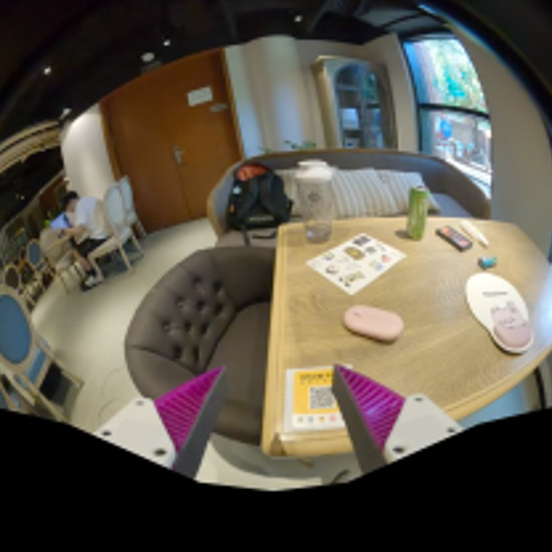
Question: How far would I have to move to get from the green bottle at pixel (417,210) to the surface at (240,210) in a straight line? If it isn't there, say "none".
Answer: 958 mm

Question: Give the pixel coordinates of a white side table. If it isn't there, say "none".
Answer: none

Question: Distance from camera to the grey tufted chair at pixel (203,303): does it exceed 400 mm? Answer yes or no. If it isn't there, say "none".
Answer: yes

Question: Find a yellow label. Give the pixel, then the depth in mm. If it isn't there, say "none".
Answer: (311,396), 292 mm

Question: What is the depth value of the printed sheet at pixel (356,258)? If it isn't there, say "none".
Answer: 532 mm

